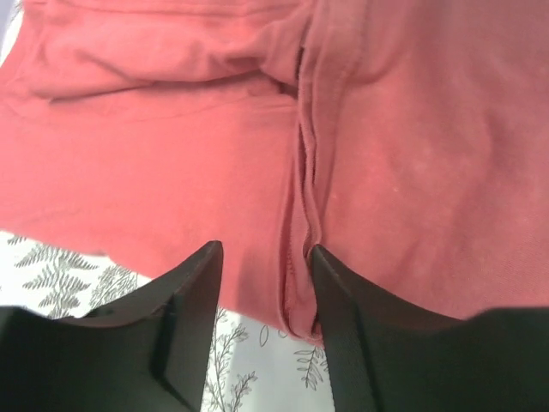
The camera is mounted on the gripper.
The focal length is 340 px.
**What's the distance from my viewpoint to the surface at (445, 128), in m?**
0.154 metres

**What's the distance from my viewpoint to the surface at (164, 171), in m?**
0.210 metres

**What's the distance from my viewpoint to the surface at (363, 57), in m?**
0.161 metres

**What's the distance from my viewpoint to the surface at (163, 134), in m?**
0.214 metres

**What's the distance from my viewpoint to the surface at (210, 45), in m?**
0.177 metres

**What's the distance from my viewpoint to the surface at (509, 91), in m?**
0.149 metres

